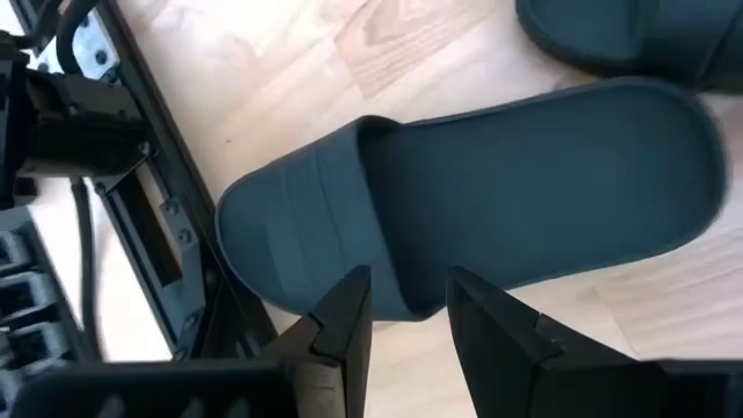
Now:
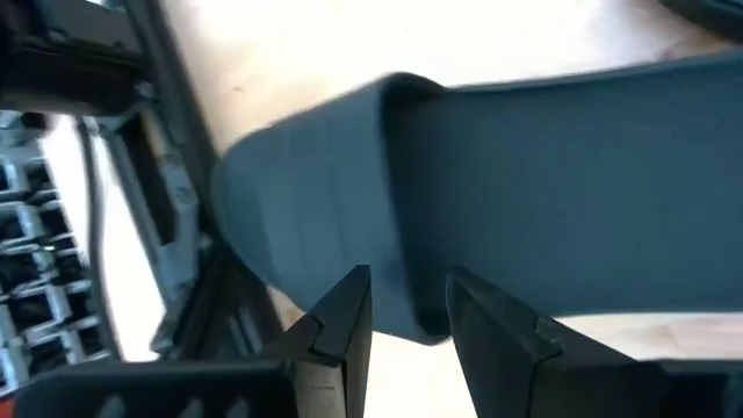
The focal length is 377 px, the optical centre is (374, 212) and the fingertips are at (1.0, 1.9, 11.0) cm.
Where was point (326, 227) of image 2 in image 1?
[322, 241]
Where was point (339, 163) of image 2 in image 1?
[328, 188]
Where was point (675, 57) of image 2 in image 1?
[562, 88]
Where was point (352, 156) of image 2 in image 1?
[337, 181]
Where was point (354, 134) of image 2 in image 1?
[340, 165]
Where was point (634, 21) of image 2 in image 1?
[530, 66]
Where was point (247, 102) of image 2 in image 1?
[238, 151]
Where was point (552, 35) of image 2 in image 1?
[473, 80]
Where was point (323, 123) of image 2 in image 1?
[313, 159]
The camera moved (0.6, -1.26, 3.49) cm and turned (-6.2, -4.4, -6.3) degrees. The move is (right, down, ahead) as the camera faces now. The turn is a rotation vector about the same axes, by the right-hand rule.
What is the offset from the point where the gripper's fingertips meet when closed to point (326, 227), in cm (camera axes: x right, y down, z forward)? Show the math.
Same point in image 1: (322, 241)
Lens distortion: small
With the camera's turn undone = (322, 241) rotated by (6.2, 4.4, 6.3) degrees = (351, 196)
Disparity in y = 196 - 227 = -31 px
Pixels from centre = 196 - 212 = -16 px
Depth = (focal length * move down - pixels from centre * move ahead) / disparity = (377 * (-1.26) - (-16) * 3.49) / (-31) = (-475.02 - (-55.84)) / (-31) = -419.18 / (-31) = 13.5 cm
Right of the camera = (x - centre x) * depth / focal length = (326 - 374) * 13.5 / 377 = -1.7 cm
Down from the camera = (y - centre y) * depth / focal length = (227 - 212) * 13.5 / 377 = 0.5 cm
Offset = (right, down, depth) - fingertips = (-1.7, 0.5, 13.5) - (1.0, 1.9, 11.0) = (-2.7, -1.4, 2.5) cm
If I closed now, would that point be between the fingertips? no
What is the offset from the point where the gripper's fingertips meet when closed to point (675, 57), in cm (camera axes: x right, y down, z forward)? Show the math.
Same point in image 1: (562, 88)
Lens distortion: small
With the camera's turn undone = (562, 88) rotated by (6.2, 4.4, 6.3) degrees = (625, 60)
Disparity in x = 625 - 675 = -50 px
Pixels from centre = 625 - 374 = 251 px
Depth = (focal length * move right - pixels from centre * move ahead) / disparity = (377 * 0.6 - 251 * 3.49) / (-50) = (226.2 - 875.99) / (-50) = -649.79 / (-50) = 13.0 cm
Right of the camera = (x - centre x) * depth / focal length = (675 - 374) * 13.0 / 377 = 10.4 cm
Down from the camera = (y - centre y) * depth / focal length = (57 - 212) * 13.0 / 377 = -5.3 cm
Offset = (right, down, depth) - fingertips = (10.4, -5.3, 13.0) - (1.0, 1.9, 11.0) = (9.4, -7.2, 2.0) cm
If I closed now, would that point be between the fingertips? no
